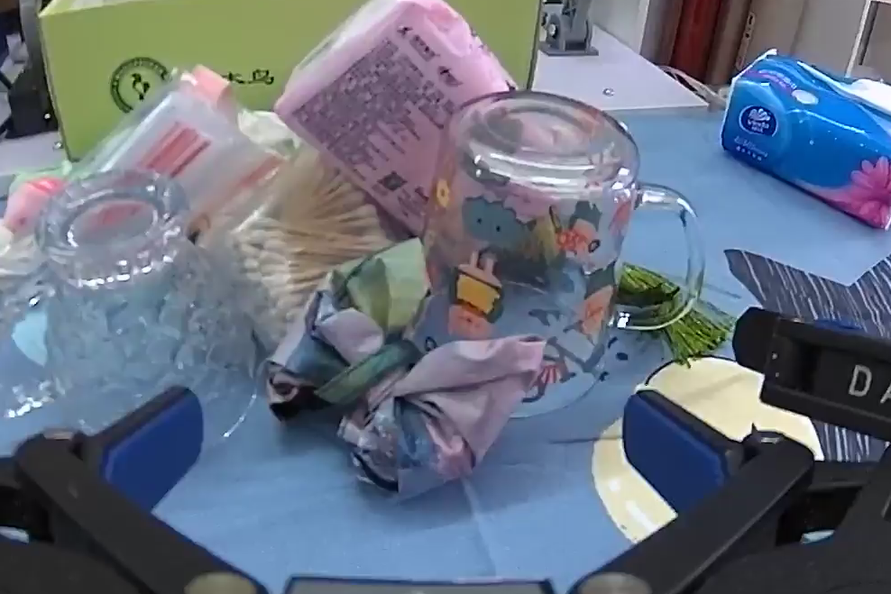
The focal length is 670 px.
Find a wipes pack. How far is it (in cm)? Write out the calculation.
Pixel: (392, 85)
Edges: (339, 169), (472, 31)
Span in pixels = sqrt((472 - 339)^2 + (169 - 31)^2) = 192 px
Physical span: about 7.4 cm
Distance = focal length * physical span / span in pixels = 670 * 7.4 / 192 = 25.8 cm
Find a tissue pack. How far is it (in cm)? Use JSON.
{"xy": [825, 139], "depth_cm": 36.3}
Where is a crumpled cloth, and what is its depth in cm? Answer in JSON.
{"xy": [401, 373], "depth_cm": 21.9}
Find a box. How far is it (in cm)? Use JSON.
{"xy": [293, 13], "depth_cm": 33.4}
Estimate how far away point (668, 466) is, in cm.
11.4
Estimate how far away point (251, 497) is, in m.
0.21
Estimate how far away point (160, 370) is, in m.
0.20
